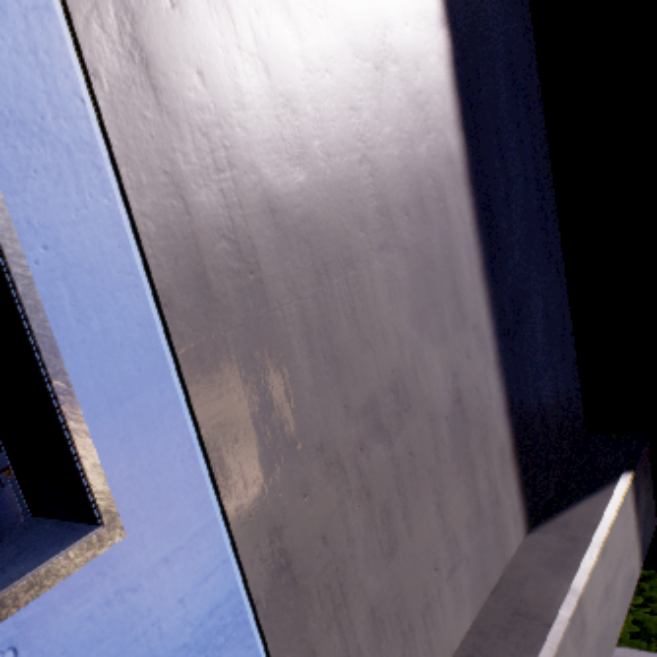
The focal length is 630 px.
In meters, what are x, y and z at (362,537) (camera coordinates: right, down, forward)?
(0.17, 1.06, 3.12)

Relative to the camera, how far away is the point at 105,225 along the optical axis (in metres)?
2.03

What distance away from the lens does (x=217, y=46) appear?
263 centimetres

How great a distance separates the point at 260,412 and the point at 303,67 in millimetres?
1615

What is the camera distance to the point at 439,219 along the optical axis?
423 cm

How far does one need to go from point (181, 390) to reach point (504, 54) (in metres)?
4.32

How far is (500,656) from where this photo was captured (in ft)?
12.4

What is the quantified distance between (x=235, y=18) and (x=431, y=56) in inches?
75.4

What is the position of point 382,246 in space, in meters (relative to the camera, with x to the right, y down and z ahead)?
(0.26, -0.41, 3.59)

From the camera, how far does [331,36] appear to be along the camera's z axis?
133 inches

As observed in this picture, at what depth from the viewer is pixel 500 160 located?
523 centimetres

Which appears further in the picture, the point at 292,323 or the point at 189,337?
the point at 292,323

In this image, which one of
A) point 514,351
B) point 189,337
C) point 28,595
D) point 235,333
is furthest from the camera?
point 514,351

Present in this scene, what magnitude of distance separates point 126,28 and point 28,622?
1957mm

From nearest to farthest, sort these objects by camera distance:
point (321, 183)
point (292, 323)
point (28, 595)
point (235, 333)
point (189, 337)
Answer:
point (28, 595), point (189, 337), point (235, 333), point (292, 323), point (321, 183)

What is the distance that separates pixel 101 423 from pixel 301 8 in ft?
7.27

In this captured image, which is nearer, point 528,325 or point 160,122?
point 160,122

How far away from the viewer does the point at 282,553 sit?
257cm

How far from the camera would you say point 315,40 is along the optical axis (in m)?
3.24

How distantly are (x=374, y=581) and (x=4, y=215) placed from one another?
246 centimetres

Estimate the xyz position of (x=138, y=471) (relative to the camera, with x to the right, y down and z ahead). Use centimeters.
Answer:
(-64, 48, 200)

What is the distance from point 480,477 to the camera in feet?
14.5

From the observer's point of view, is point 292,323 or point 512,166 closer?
point 292,323
